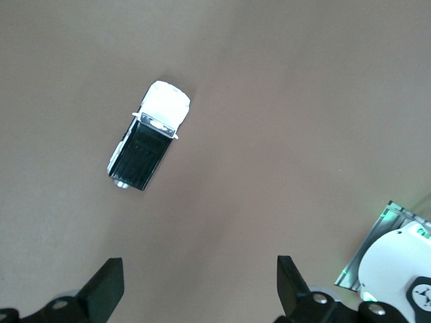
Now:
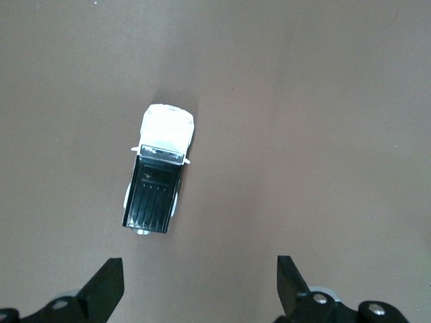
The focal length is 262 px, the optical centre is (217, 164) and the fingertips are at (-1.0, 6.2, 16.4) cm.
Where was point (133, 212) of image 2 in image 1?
[120, 166]
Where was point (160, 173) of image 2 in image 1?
[152, 141]
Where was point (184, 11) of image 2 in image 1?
[207, 11]
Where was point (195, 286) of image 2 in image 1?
[151, 243]
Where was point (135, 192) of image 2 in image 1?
[127, 150]
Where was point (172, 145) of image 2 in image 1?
[167, 120]
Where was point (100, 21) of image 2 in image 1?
out of view
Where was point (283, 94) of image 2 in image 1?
[266, 104]
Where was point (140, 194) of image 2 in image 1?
[131, 153]
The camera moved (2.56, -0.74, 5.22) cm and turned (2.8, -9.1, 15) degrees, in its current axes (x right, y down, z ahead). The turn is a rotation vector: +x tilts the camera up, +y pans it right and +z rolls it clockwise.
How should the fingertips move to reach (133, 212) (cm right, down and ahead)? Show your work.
Same point in image 1: (120, 166)
Lens distortion: small
With the camera's turn undone = (120, 166) rotated by (-2.8, 9.1, -15) degrees = (170, 197)
Parallax in x = 170 - 133 = 37 px
Pixels from centre = 170 - 217 = -47 px
Depth = (focal length * move right - pixels from centre * move ahead) / parallax = (262 * 2.56 - (-47) * 5.22) / 37 = (670.72 - (-245.34)) / 37 = 916.06 / 37 = 24.8 cm
Right of the camera = (x - centre x) * depth / focal length = (133 - 217) * 24.8 / 262 = -8.0 cm
Down from the camera = (y - centre y) * depth / focal length = (212 - 164) * 24.8 / 262 = 4.5 cm
Offset = (right, down, depth) - fingertips = (-8.0, 4.5, 24.8) - (-1.0, 6.2, 16.4) = (-7.0, -1.7, 8.4) cm
Would closing now pinch that exact spot? no
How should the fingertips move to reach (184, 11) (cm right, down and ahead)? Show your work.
Same point in image 1: (207, 11)
Lens distortion: small
With the camera's turn undone = (207, 11) rotated by (-2.8, 9.1, -15) degrees = (211, 30)
Parallax in x = 211 - 184 = 27 px
Pixels from centre = 211 - 217 = -6 px
Depth = (focal length * move right - pixels from centre * move ahead) / parallax = (262 * 2.56 - (-6) * 5.22) / 27 = (670.72 - (-31.32)) / 27 = 702.04 / 27 = 26.0 cm
Right of the camera = (x - centre x) * depth / focal length = (184 - 217) * 26.0 / 262 = -3.3 cm
Down from the camera = (y - centre y) * depth / focal length = (11 - 164) * 26.0 / 262 = -15.2 cm
Offset = (right, down, depth) - fingertips = (-3.3, -15.2, 26.0) - (-1.0, 6.2, 16.4) = (-2.3, -21.4, 9.6) cm
Would closing now pinch that exact spot? no
